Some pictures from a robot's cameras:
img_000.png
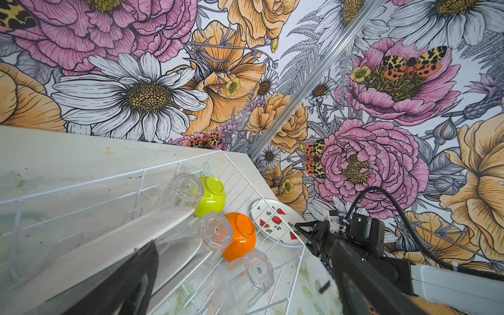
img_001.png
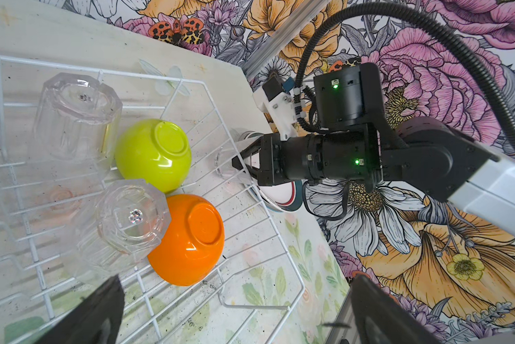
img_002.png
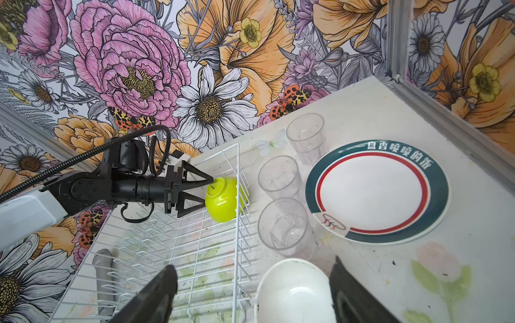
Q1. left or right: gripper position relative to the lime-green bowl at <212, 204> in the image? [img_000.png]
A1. Right

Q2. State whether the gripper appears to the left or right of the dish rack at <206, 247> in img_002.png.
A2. Right

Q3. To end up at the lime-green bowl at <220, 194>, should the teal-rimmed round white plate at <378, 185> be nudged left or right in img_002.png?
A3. Left

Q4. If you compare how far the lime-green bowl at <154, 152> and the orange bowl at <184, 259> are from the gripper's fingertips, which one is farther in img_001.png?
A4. The lime-green bowl

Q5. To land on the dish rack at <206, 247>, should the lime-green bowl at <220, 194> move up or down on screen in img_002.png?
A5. Down

